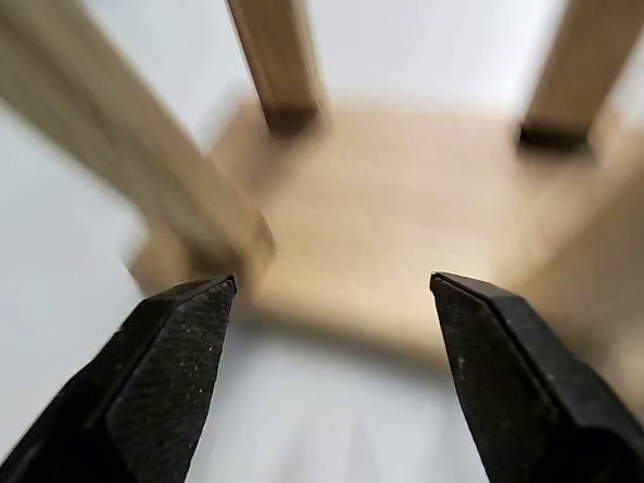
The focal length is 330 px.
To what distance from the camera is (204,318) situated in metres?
0.079

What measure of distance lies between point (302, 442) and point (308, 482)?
0.045 feet

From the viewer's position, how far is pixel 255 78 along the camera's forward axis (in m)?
0.209

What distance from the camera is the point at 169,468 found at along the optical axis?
0.200ft

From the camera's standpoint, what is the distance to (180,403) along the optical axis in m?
0.066

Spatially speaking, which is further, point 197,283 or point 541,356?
point 197,283

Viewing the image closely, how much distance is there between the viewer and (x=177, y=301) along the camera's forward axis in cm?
7.0

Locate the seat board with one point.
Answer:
(401, 228)

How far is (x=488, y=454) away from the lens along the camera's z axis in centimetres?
6.4

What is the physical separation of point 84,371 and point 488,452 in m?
0.077

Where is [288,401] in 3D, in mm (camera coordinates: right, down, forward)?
(-15, 69, 139)

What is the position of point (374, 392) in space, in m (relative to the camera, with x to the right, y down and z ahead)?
(0.022, 0.065, 0.137)

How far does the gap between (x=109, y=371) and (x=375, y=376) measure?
0.363ft

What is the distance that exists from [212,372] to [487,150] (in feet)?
0.598

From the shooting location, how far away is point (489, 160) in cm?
18.5

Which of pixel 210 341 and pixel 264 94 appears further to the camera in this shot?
pixel 264 94

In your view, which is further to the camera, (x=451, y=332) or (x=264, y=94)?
(x=264, y=94)

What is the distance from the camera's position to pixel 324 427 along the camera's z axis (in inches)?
5.21
